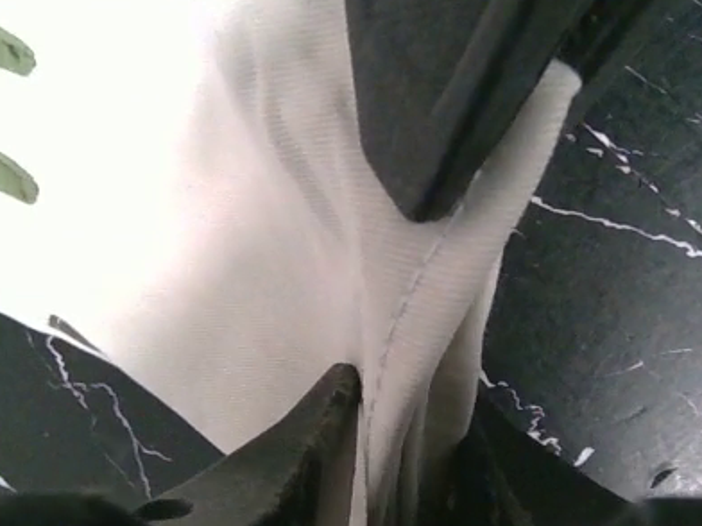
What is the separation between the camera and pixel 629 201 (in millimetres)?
170

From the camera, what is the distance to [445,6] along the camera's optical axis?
6.4cm

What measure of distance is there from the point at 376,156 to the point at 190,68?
4.69 inches

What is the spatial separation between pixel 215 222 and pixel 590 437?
11.3cm

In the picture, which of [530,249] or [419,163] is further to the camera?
[530,249]

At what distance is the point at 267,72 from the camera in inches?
6.68

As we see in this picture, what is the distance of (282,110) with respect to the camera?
17.0 cm

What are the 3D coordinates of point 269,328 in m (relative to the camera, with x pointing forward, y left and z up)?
(0.190, 0.022, -0.018)

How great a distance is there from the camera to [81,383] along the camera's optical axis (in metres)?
0.225

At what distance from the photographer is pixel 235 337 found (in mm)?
194

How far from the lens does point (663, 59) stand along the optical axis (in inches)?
6.58

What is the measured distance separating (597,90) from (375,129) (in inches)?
0.96

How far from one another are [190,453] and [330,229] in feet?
0.289

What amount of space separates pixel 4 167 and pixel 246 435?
10.4 centimetres

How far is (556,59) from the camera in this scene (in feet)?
0.217

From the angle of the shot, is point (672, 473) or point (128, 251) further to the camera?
point (128, 251)

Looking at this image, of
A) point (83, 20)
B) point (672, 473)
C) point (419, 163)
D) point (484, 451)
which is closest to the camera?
point (419, 163)

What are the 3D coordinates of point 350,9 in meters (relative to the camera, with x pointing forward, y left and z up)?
(0.074, 0.000, 0.026)

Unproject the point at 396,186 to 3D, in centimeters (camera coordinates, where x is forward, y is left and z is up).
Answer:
(7.9, -0.5, 0.8)

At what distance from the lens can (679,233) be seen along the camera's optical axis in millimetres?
167

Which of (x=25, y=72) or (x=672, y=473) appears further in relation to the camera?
(x=25, y=72)

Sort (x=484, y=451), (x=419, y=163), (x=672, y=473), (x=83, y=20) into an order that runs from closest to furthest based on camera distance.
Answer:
(x=419, y=163)
(x=484, y=451)
(x=672, y=473)
(x=83, y=20)

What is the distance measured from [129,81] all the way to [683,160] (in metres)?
0.143
